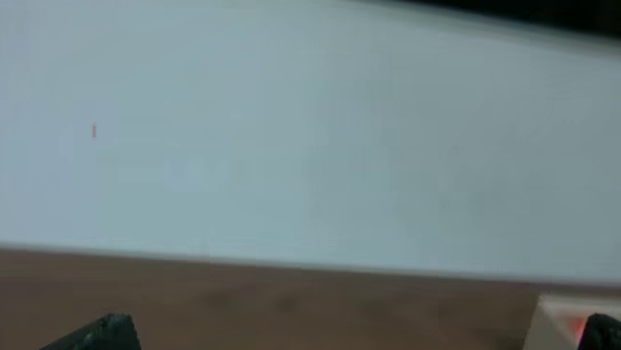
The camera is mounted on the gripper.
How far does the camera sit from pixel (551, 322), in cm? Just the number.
41.9
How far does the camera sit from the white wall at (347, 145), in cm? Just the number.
61.9
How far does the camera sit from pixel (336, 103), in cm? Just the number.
60.0
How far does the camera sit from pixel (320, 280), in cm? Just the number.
63.9
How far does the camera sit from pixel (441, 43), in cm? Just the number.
58.7
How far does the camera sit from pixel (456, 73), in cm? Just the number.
60.0
